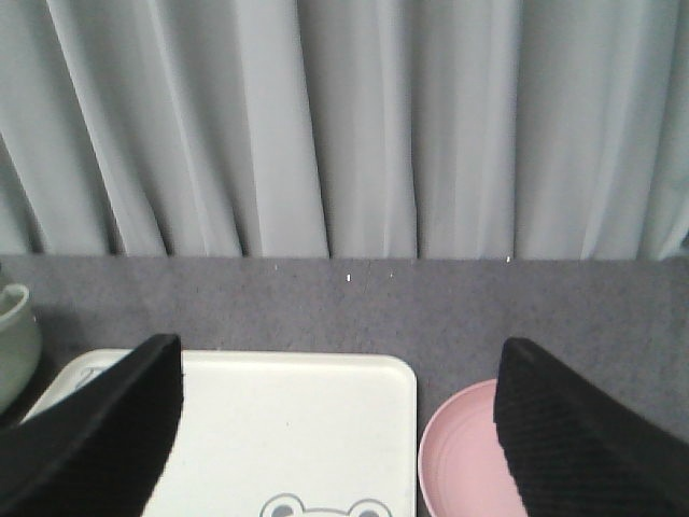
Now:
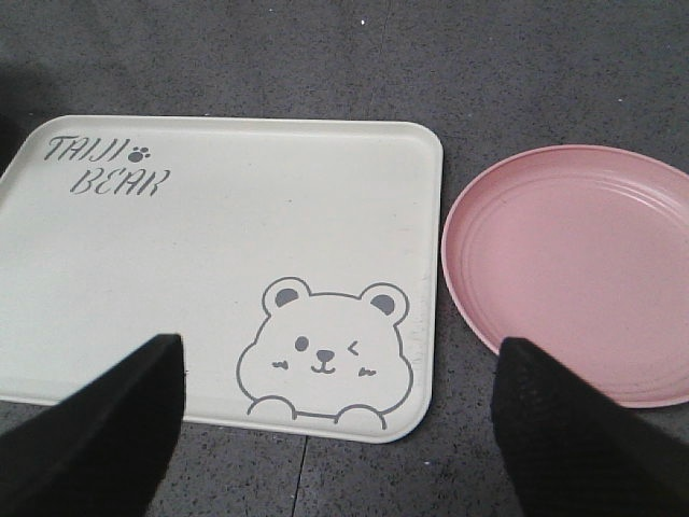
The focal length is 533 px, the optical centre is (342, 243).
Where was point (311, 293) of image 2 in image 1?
[304, 509]
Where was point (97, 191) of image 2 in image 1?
hidden
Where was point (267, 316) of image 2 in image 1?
out of view
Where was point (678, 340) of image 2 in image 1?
out of view
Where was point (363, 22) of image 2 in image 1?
[349, 277]
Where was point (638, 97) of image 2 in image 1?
[570, 339]
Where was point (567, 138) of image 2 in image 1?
hidden
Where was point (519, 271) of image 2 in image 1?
[486, 488]
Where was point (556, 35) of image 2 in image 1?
[500, 290]
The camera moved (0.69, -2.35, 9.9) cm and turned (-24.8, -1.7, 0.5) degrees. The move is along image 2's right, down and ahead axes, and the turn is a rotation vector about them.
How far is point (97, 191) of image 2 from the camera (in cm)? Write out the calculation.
In image 1: hidden, so can't triangulate
Depth ≈ 46.6 cm
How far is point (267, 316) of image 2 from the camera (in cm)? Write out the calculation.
In image 1: out of view, so can't triangulate
Depth ≈ 37.8 cm
